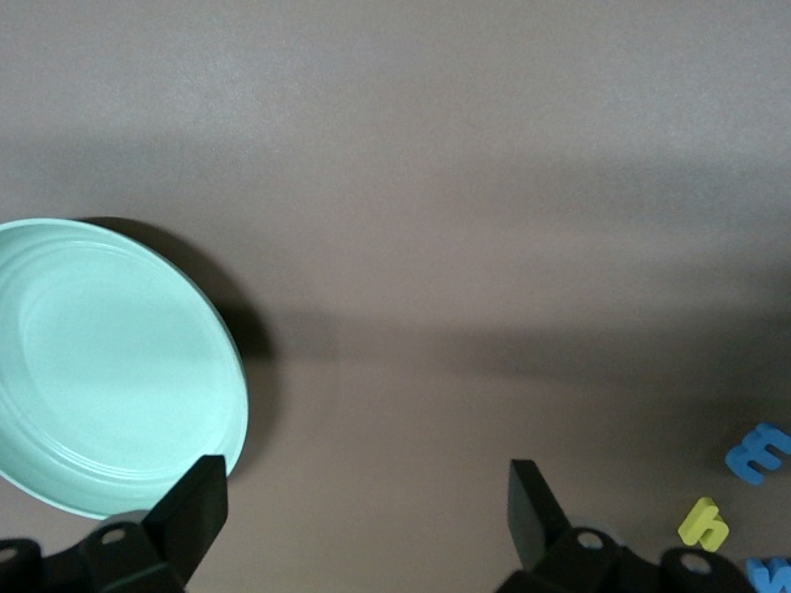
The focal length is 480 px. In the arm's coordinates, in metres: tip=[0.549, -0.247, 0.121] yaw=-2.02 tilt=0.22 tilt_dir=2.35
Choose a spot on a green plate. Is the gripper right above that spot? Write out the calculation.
Green plate: pixel (110, 372)
Going straight down, the gripper lands at: (397, 343)
Error right in the picture ≈ -0.185 m
Error up in the picture ≈ -0.021 m
Picture right, in the arm's axes = (cos(yaw), sin(yaw)) = (cos(-2.02), sin(-2.02)) = (-0.434, -0.901)
Picture up, in the arm's axes = (-sin(yaw), cos(yaw)) = (0.901, -0.434)
Move = error right × picture right + error up × picture up = -0.185 × (-0.434, -0.901) + (-0.021) × (0.901, -0.434) = (0.061, 0.176) m
Target = tip + move = (0.549, -0.247) + (0.061, 0.176) = (0.610, -0.071) m
Distance to move = √(0.061² + 0.176²) = 0.186 m
Lined up (within 0.02 m)? 0.186 ≥ 0.02, so no
